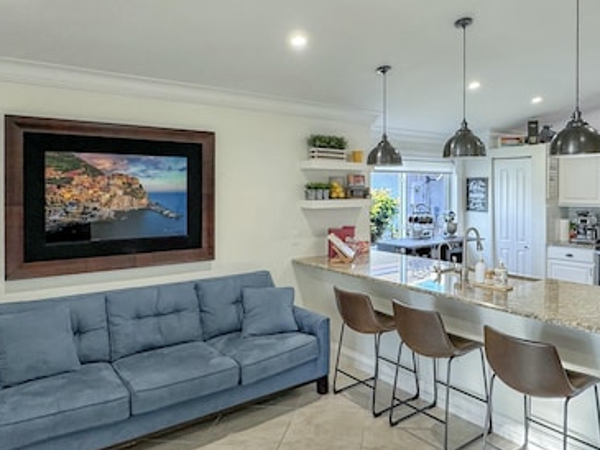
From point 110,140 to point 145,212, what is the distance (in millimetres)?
573

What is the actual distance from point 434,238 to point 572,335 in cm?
415

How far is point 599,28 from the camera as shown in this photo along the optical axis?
147 inches

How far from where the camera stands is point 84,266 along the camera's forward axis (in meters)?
3.80

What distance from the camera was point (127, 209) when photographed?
157 inches

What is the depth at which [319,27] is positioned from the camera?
3.52 m

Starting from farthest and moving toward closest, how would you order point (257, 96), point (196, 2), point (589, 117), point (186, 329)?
point (589, 117) → point (257, 96) → point (186, 329) → point (196, 2)

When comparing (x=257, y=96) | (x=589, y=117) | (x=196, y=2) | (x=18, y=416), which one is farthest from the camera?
(x=589, y=117)

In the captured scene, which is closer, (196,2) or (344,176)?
(196,2)

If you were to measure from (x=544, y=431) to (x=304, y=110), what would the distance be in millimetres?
3429

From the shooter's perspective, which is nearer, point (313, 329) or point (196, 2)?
point (196, 2)

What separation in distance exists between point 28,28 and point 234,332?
2383 mm

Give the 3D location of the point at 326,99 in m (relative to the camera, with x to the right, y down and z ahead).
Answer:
(0.27, -1.15, 4.81)

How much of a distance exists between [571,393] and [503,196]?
15.3ft

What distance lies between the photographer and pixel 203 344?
3.70 meters

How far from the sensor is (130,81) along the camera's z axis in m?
3.97

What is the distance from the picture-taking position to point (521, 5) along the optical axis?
335 cm

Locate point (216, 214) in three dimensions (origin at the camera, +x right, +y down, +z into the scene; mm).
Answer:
(-697, -72, 4403)

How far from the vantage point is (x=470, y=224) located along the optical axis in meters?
6.95

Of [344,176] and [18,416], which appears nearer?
[18,416]

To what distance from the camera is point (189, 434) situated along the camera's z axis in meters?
3.30

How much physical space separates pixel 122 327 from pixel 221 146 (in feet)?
5.70

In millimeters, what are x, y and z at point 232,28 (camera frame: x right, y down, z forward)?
(-413, -1246, 3423)
